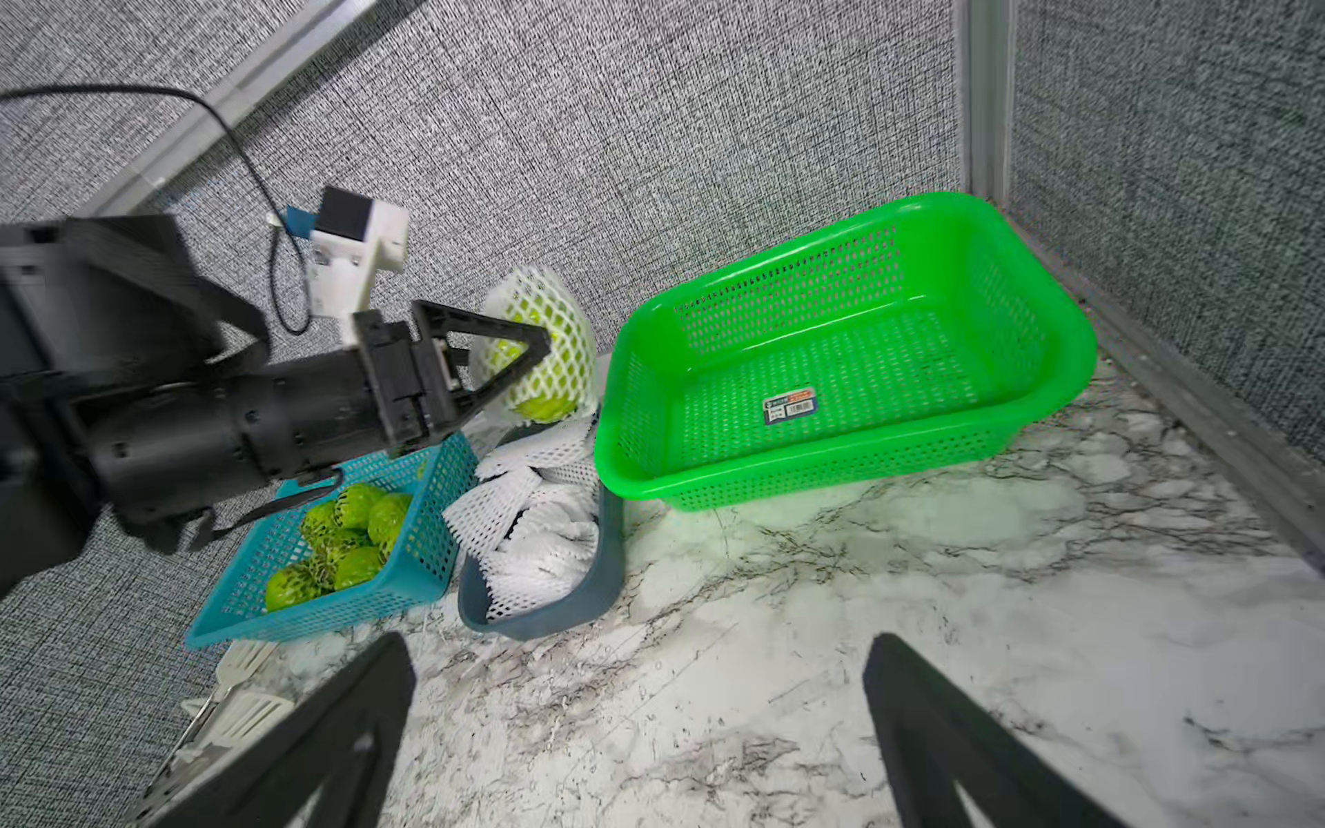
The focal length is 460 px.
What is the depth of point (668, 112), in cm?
50.8
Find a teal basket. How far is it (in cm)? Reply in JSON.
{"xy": [435, 472], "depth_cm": 56.7}
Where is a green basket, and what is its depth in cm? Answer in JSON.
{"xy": [871, 352], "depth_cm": 48.5}
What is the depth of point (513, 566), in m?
0.452
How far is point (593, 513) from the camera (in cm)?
47.0
